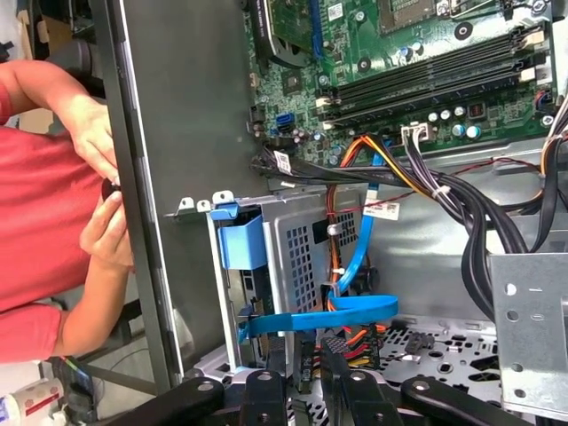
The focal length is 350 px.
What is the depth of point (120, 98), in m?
0.234
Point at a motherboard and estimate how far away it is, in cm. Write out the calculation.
Position in the image: (343, 70)
Edge pixels: (250, 82), (556, 82)
Size in pixels = 556 − 250 = 306 px
Actual size ≈ 25.4 cm
Distance = focal length × actual size ÷ size in pixels = 350 × 25.4 ÷ 306 = 29.1 cm
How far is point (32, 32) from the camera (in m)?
1.765
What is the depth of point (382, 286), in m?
0.331
